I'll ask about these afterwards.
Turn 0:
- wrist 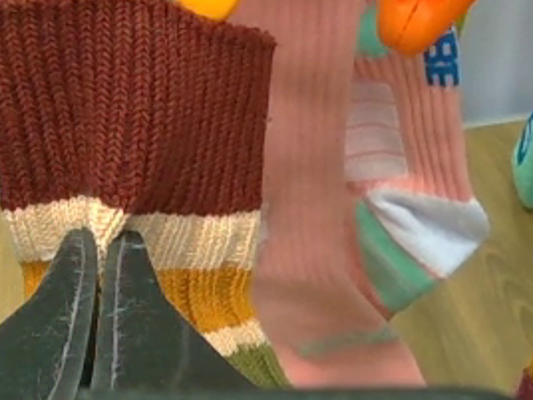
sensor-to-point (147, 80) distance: 0.139 m
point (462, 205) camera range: 0.323 m
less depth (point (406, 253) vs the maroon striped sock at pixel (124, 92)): the maroon striped sock at pixel (124, 92)
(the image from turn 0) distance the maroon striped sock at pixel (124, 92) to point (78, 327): 0.055 m
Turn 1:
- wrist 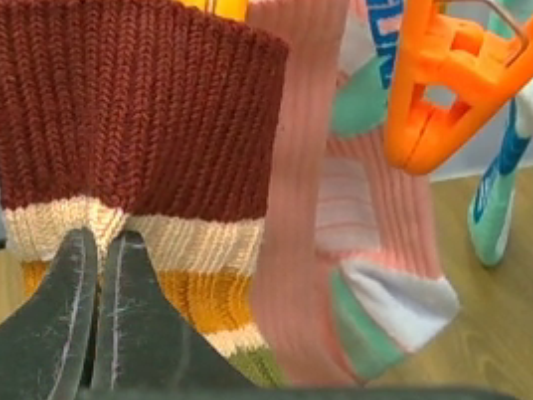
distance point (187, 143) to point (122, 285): 0.042 m
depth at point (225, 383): 0.082 m
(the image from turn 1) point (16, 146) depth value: 0.137 m
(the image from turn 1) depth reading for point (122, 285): 0.112 m
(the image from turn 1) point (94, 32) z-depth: 0.137 m
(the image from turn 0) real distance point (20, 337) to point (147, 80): 0.061 m
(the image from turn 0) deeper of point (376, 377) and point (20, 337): point (376, 377)
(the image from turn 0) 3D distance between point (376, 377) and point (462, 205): 0.105 m
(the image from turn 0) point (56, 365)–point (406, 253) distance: 0.260 m
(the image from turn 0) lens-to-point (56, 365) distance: 0.084 m
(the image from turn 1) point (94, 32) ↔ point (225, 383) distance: 0.078 m
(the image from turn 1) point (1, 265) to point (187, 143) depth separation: 0.475 m
